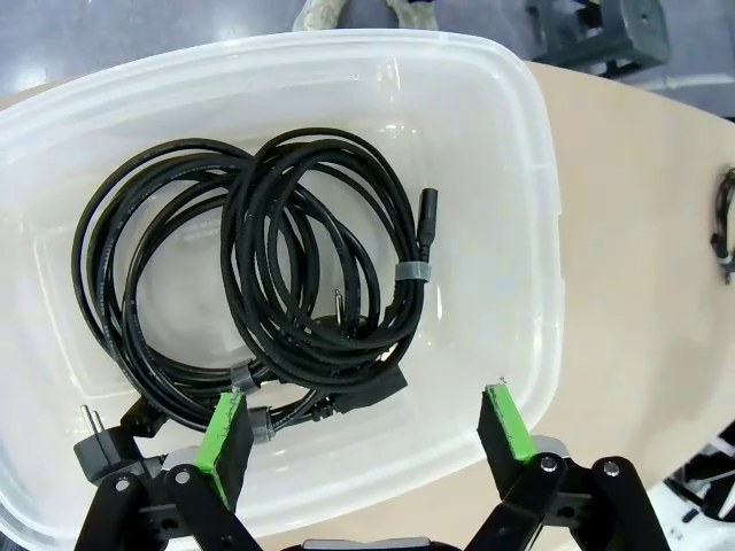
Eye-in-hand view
The larger coil seen at <151, 288> is at a depth of 237 mm.
The plug seen at <107, 451> lies at roughly 173 mm from the camera.
Seen from the camera, pixel <435, 47> lies at a depth of 159 mm.
Seen from the camera, the bin seen at <523, 172> lies at a depth of 190 mm.
